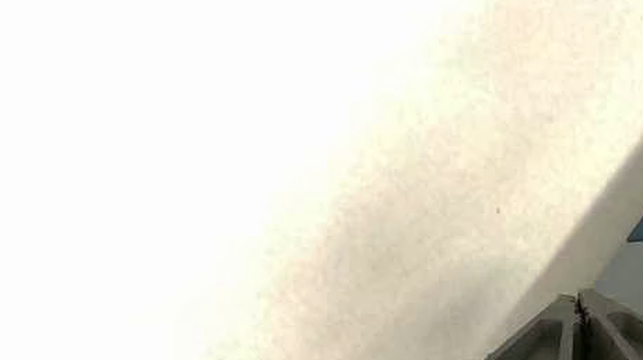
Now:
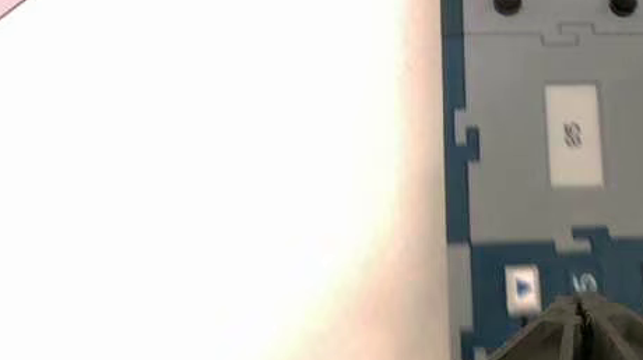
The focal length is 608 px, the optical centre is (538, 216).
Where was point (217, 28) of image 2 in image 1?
[143, 127]
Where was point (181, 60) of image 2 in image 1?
[82, 191]
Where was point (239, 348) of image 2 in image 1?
out of view
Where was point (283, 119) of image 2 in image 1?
[272, 292]
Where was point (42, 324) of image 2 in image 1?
out of view
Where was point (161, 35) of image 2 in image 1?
[42, 144]
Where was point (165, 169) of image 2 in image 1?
out of view
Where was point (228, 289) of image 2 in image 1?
out of view
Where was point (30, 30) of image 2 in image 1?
out of view
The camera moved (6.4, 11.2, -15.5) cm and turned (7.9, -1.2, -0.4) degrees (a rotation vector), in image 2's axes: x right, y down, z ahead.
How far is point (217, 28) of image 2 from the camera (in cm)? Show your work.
Same point in image 1: (143, 127)
Lens distortion: small
Corrected for the turn = (143, 127) rotated by (-7.9, 1.2, 0.4) degrees = (165, 209)
Shift in y = 209 - 28 = 181 px
Pixels from centre = 209 - 216 = -7 px
Depth = (focal length × move down - pixels from centre × move ahead) / shift = (608 × 11.2 - (-7) × (-15.5)) / 181 = (6809.6 - 108.5) / 181 = 6701.1 / 181 = 37.0 cm
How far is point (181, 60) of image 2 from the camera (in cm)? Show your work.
Same point in image 1: (82, 191)
Lens distortion: small
Corrected for the turn = (82, 191) rotated by (-7.9, 1.2, 0.4) degrees = (100, 272)
Shift in y = 272 - 60 = 212 px
Pixels from centre = 272 - 216 = 56 px
Depth = (focal length × move down - pixels from centre × move ahead) / shift = (608 × 11.2 - 56 × (-15.5)) / 212 = (6809.6 - (-868)) / 212 = 7677.6 / 212 = 36.2 cm
